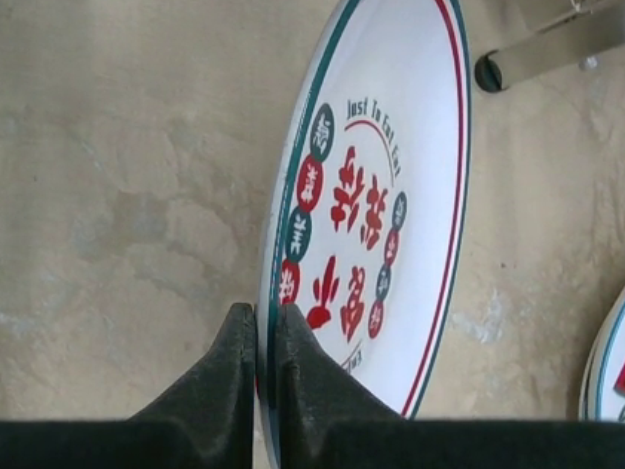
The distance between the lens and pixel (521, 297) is 35.1 cm.
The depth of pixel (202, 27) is 28.9 cm.
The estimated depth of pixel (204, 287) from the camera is 28.9 cm.
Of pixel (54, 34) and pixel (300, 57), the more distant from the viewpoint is pixel (300, 57).
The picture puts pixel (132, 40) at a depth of 27.8 cm.
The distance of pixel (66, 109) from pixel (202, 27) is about 7.8 cm.
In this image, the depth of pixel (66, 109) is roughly 26.8 cm.
